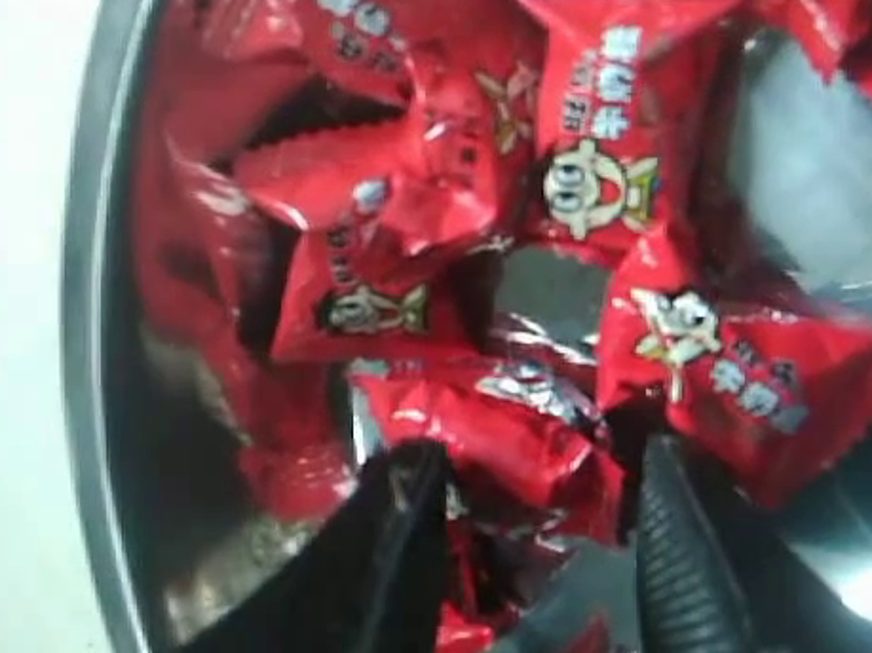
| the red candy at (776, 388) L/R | right |
